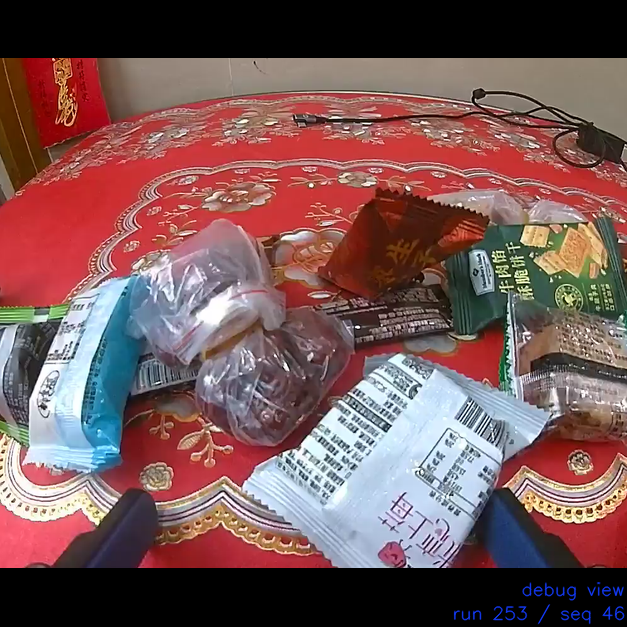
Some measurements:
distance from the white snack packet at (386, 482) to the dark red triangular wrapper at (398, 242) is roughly 3.2 in
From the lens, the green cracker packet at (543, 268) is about 5.9 in away.
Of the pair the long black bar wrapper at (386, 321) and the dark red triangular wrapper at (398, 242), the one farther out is the long black bar wrapper.
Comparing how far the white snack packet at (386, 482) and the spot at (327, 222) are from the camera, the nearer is the white snack packet at (386, 482).
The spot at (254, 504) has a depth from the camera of 4.2 in.
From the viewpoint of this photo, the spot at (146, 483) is 4.4 in away.
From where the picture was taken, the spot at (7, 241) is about 10.0 in away.
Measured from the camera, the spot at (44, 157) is 22.1 in away.
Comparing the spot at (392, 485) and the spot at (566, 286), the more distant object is the spot at (566, 286).
